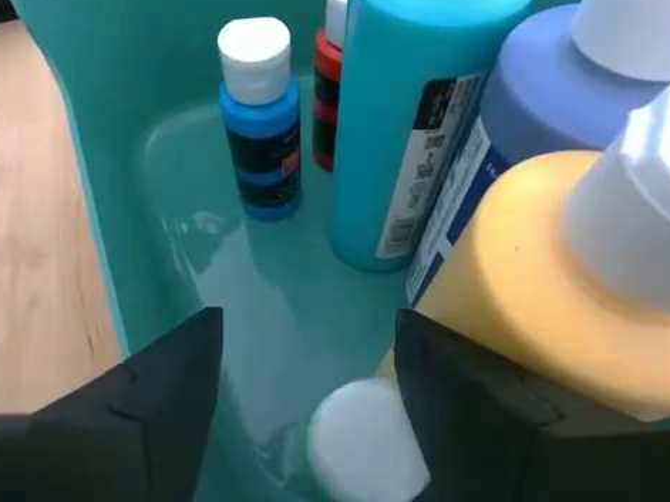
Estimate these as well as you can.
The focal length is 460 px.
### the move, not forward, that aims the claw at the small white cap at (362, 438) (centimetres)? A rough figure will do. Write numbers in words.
Right by one centimetre; down by two centimetres

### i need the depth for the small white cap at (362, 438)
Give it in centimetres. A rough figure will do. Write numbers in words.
Ten centimetres

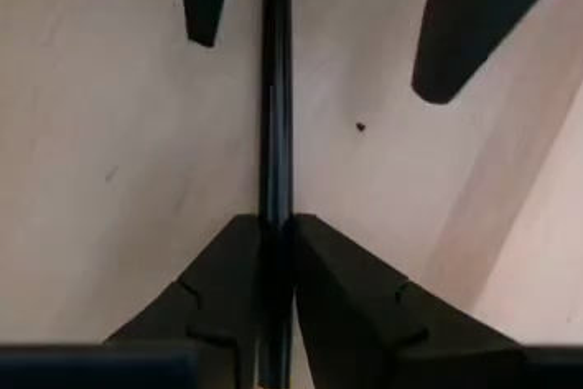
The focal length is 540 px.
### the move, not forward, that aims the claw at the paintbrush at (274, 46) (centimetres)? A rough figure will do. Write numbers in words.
Left by zero centimetres; up by four centimetres

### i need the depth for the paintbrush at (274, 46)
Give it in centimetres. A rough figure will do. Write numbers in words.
Eleven centimetres

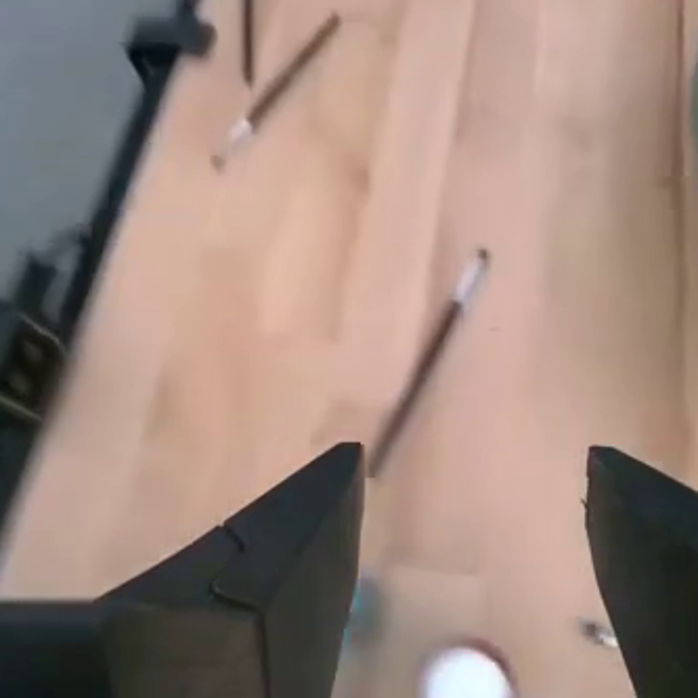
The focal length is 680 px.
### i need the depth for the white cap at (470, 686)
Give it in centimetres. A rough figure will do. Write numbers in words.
Twenty-one centimetres

